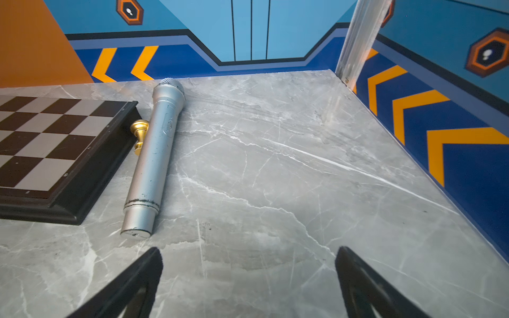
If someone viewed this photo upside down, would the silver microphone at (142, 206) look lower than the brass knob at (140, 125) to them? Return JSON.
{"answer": "no"}
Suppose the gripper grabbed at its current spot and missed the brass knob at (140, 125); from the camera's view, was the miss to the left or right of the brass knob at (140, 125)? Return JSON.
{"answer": "right"}
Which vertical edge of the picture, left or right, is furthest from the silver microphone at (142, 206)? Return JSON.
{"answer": "right"}
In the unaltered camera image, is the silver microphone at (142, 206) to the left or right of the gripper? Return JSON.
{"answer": "left"}
